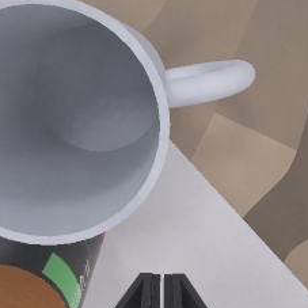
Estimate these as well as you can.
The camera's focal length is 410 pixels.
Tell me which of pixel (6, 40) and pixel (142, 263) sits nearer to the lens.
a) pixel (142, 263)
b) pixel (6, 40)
b) pixel (6, 40)

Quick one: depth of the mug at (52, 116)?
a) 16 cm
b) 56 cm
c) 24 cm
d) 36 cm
c) 24 cm

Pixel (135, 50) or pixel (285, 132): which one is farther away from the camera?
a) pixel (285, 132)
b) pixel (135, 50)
a) pixel (285, 132)

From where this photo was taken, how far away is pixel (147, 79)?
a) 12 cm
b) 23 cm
b) 23 cm

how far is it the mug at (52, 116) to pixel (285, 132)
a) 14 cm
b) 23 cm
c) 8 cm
a) 14 cm

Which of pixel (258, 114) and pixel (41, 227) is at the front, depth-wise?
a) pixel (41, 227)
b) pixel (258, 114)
a) pixel (41, 227)

